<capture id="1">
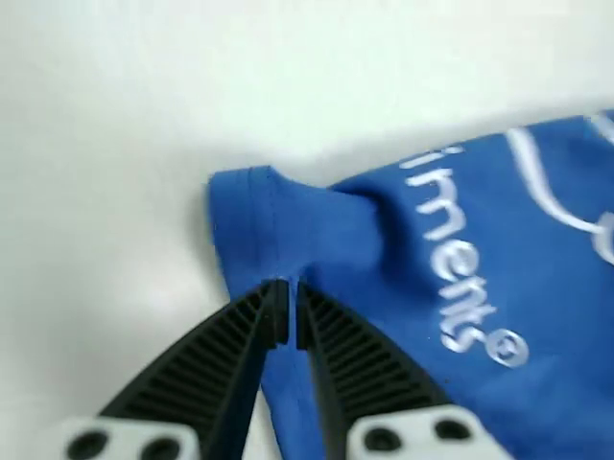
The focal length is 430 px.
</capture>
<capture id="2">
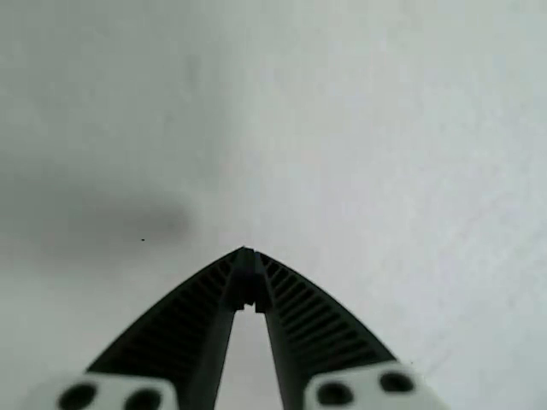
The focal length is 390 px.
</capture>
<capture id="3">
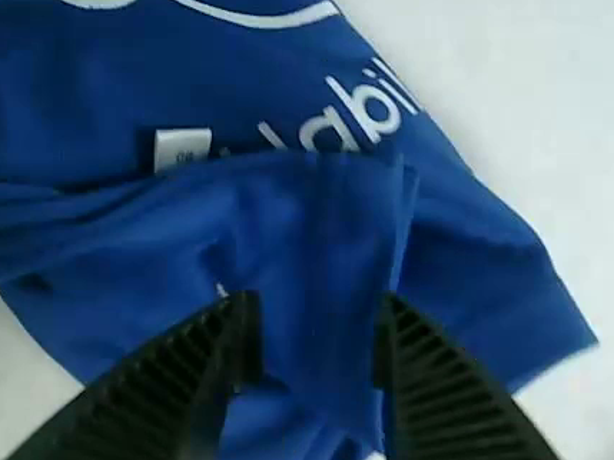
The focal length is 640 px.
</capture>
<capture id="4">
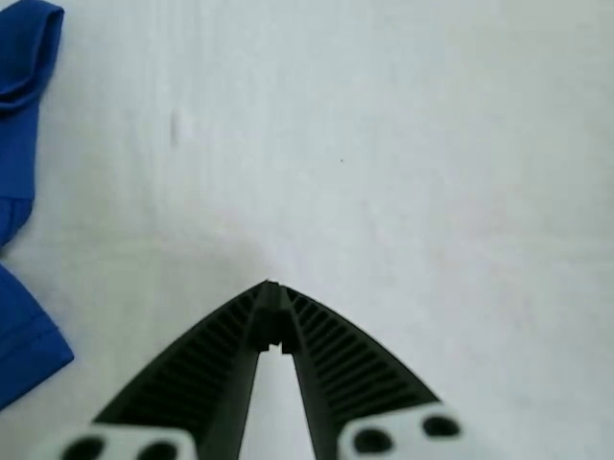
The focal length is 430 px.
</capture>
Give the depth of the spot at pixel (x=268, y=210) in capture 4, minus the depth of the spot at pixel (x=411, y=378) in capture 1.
2.4 inches
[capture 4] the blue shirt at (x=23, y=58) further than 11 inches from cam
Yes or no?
No
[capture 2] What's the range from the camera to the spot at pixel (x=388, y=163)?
5.4 inches
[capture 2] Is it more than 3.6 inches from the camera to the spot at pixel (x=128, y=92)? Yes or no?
Yes
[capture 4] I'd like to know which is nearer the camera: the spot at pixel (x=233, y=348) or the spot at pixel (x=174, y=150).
The spot at pixel (x=233, y=348)
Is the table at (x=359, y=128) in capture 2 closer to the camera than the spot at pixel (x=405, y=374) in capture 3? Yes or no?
No
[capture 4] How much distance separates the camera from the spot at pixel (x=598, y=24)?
5.7 inches
